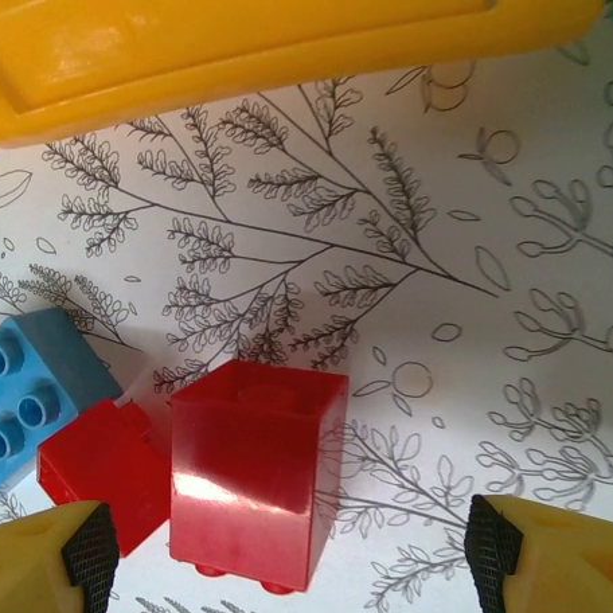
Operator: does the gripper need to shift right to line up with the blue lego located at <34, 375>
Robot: No.
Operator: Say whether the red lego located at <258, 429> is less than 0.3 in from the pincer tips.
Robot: No.
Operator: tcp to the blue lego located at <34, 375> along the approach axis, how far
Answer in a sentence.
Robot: Only counting the approach direction, the blue lego located at <34, 375> is forward of the fingertip plane by 4.6 cm.
